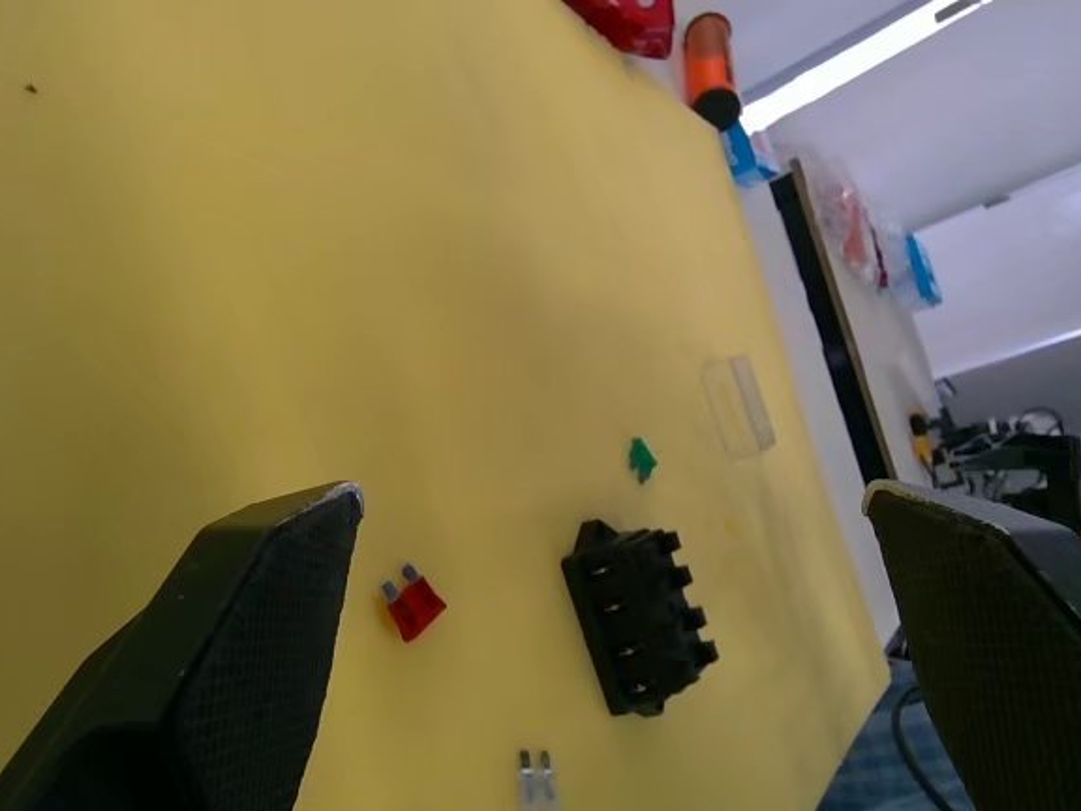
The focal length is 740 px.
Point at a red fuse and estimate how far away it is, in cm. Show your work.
Location: (417, 605)
Opposite edges: (392, 582), (427, 625)
Size in pixels = sqrt((427 - 392)**2 + (625 - 582)**2) = 55 px
True size ~ 1.6 cm
Distance = focal length * true size / size in pixels = 740 * 1.6 / 55 = 21.5 cm
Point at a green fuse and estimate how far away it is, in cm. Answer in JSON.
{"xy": [642, 460], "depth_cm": 34.7}
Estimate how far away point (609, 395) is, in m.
0.345
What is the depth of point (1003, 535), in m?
0.072
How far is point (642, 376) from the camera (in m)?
0.382
